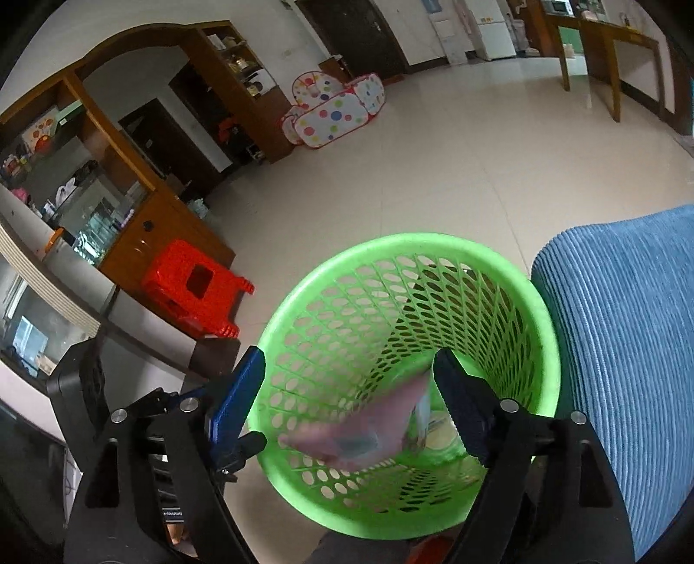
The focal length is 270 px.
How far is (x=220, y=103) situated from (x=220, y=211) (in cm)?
172.8

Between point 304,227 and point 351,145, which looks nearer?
point 304,227

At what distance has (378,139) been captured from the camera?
2.047 metres

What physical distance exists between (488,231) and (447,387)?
1110mm

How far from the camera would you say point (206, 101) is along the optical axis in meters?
2.831

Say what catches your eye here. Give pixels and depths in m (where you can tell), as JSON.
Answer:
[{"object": "blue cloth", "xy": [628, 347]}, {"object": "basket", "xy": [277, 347], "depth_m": 0.272}, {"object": "pink wrapper", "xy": [360, 434]}, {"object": "red stool", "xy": [195, 299], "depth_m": 1.186}]

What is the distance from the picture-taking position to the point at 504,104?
1.583 metres

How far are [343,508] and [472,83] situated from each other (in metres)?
3.332

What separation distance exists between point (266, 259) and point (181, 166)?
3201mm

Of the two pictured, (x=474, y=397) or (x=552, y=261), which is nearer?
(x=474, y=397)

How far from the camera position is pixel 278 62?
2.641m

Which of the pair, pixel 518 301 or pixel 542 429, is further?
pixel 518 301

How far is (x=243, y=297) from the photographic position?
5.132 ft

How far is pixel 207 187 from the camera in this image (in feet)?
12.327

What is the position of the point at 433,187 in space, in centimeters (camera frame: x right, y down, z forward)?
(45.3, -50.3, 135.9)

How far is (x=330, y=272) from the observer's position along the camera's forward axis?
29.4 centimetres

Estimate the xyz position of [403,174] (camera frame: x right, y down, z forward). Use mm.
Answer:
(333, -656, 1564)

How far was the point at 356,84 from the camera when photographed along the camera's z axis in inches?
85.48
